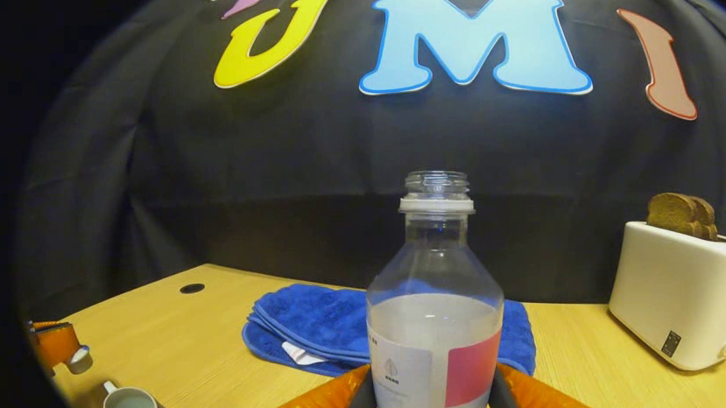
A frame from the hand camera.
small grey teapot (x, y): Not visible.
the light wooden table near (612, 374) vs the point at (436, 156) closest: The light wooden table near (612, 374).
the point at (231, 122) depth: 564 millimetres.
